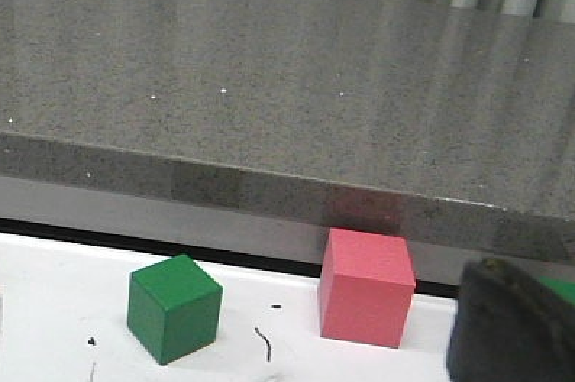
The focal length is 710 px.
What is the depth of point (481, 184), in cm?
58.9
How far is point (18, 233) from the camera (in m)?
0.607
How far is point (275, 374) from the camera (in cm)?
49.8
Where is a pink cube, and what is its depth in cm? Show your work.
Location: (365, 281)
Endpoints: (358, 342), (375, 235)
Size in the image = sqrt((375 - 358)**2 + (342 - 235)**2) = 108 px
Physical size ~ 8.2 cm
Distance from the camera = focal length * physical size / size in the image = 710 * 8.2 / 108 = 53.9 cm
